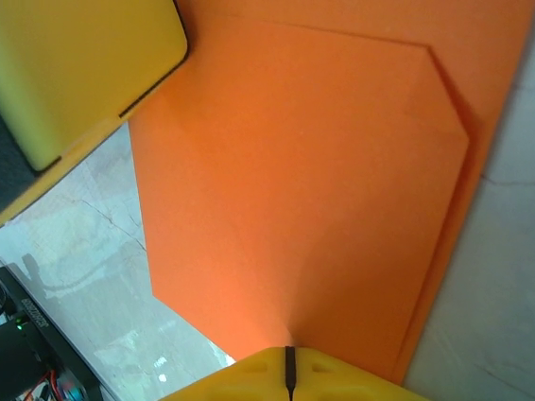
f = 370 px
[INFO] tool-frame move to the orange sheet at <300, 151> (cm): 0.1 to the right, then 5.4 up, then 0.1 forward
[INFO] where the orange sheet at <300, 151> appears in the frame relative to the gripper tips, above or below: above
